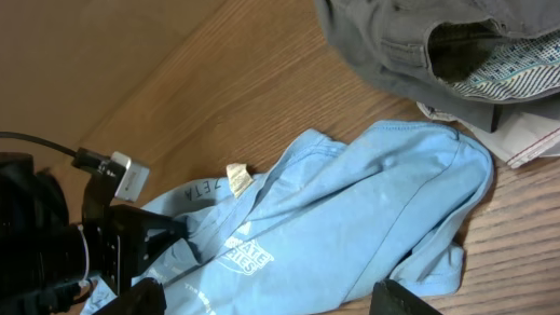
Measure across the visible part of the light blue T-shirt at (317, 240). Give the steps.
Real size ~ 15.5 cm
Opposite edges: (287, 149), (339, 305)
Apparent size = sqrt((339 - 287)**2 + (305 - 149)**2) = 164 px
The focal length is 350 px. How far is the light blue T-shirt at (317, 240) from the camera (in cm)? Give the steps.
Depth = focal length * real size / apparent size = 350 * 15.5 / 164 = 33.1 cm
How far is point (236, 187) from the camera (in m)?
0.39
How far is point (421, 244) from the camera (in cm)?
26.0
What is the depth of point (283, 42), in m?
0.41
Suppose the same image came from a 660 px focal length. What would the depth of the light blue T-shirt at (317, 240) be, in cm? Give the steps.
Depth = focal length * real size / apparent size = 660 * 15.5 / 164 = 62.4 cm
